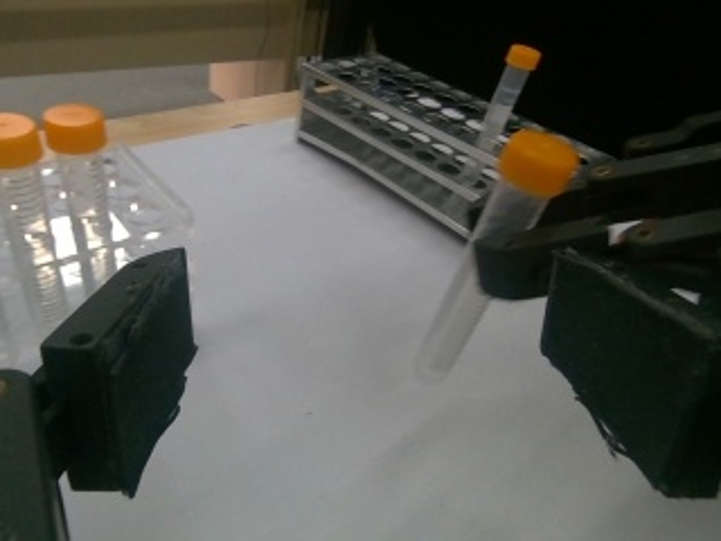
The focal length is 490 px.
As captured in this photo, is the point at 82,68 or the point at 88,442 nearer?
the point at 88,442

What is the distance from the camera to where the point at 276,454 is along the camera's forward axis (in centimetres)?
21.6

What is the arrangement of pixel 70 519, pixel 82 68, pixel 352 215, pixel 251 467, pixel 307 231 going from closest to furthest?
pixel 70 519
pixel 251 467
pixel 307 231
pixel 352 215
pixel 82 68

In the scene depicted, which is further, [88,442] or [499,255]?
[499,255]

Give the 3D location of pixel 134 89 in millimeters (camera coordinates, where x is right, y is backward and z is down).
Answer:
(-1037, -2148, -832)

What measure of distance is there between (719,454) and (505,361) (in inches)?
8.95

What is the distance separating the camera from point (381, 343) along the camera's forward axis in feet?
0.932

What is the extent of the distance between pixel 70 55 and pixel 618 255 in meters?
1.569

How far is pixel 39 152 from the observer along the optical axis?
0.160 m

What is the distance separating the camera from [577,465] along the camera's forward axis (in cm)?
24.8

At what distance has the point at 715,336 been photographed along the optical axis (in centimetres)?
6.8

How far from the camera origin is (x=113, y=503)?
18.4 cm

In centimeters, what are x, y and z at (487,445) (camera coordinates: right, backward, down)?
(6.2, -24.6, 8.6)

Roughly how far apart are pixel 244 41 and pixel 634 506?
1.704 meters

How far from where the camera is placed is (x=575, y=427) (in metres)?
0.267

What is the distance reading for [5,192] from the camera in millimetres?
161

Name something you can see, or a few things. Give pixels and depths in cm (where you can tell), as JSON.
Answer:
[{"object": "metal rack", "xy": [404, 125]}, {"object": "held tube", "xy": [519, 204], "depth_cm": 15.3}]

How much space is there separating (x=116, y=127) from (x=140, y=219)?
308 mm
